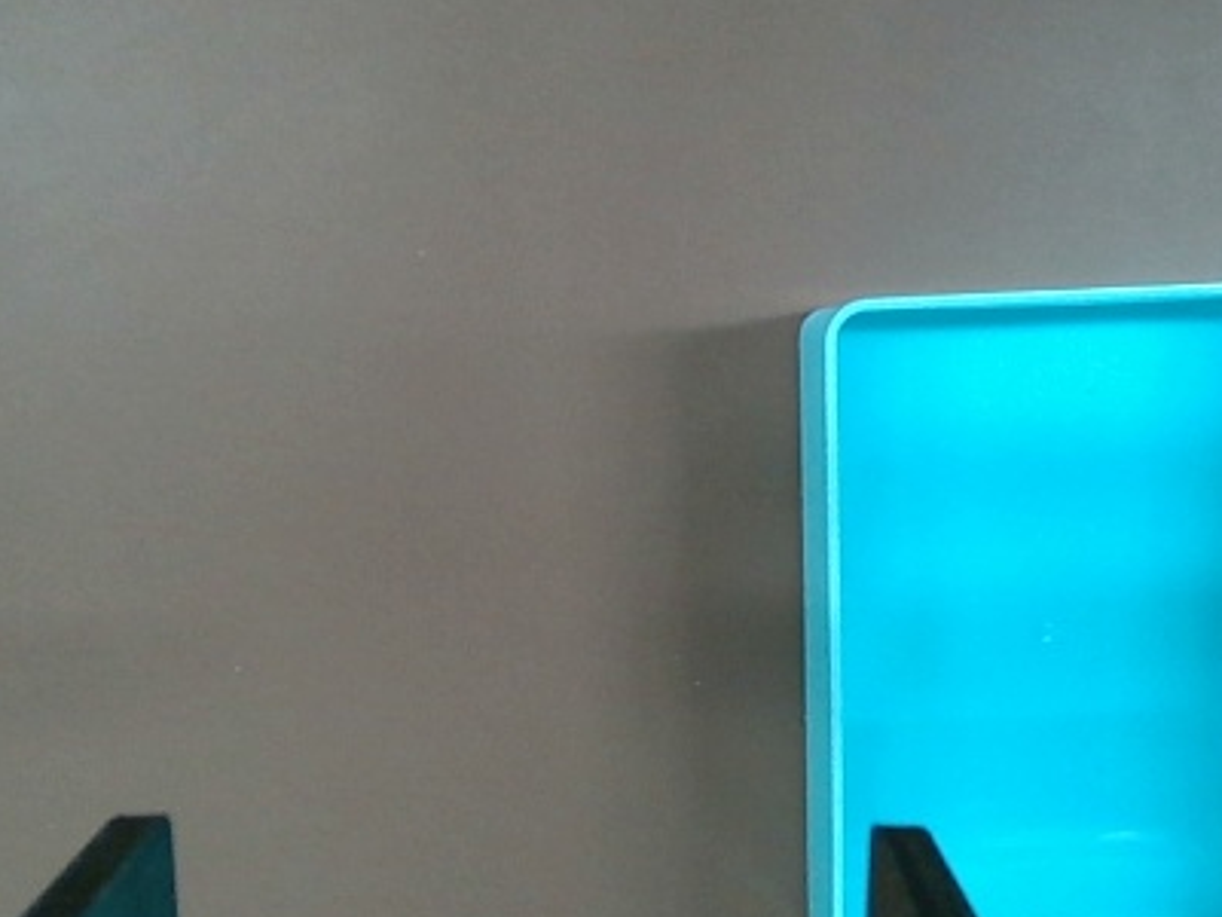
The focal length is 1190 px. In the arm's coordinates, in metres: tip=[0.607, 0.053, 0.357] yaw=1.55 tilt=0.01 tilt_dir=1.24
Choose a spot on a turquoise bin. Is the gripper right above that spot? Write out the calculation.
Turquoise bin: at (1141, 536)
Where the gripper would land: (565, 457)
Offset right in the image ≈ 0.261 m
Offset up in the image ≈ -0.041 m
Image right, in the arm's axes = (cos(yaw), sin(yaw)) = (cos(1.55), sin(1.55)) = (0.021, 1.000)
Image up, in the arm's axes = (-sin(yaw), cos(yaw)) = (-1.000, 0.021)
Move = offset right × image right + offset up × image up = 0.261 × (0.021, 1.000) + (-0.041) × (-1.000, 0.021) = (0.046, 0.260) m
Target = tip + move = (0.607, 0.053) + (0.046, 0.260) = (0.653, 0.313) m
Length of the move = √(0.046² + 0.260²) = 0.264 m
Lined up (within 0.02 m)? 0.264 ≥ 0.02, so no
